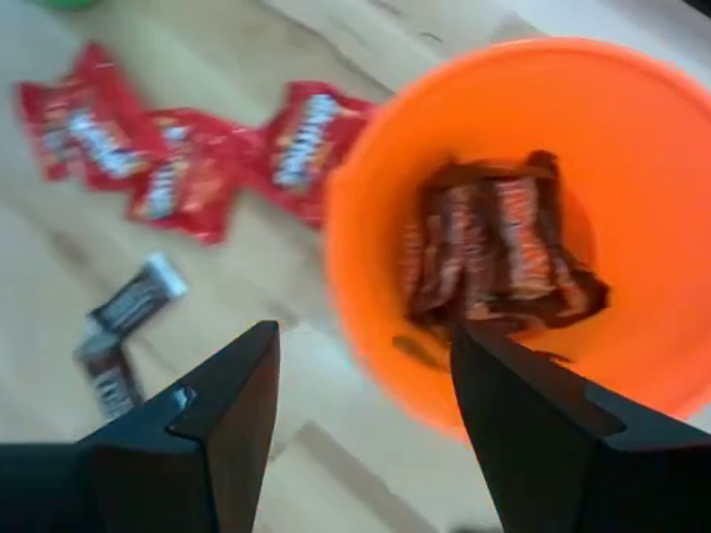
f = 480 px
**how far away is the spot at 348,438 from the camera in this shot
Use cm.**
29.6 cm

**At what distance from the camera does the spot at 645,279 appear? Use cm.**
21.9 cm

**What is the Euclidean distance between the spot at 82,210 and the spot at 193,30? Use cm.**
14.4 cm

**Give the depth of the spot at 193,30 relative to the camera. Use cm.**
30.8 cm

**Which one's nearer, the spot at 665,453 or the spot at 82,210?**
The spot at 665,453

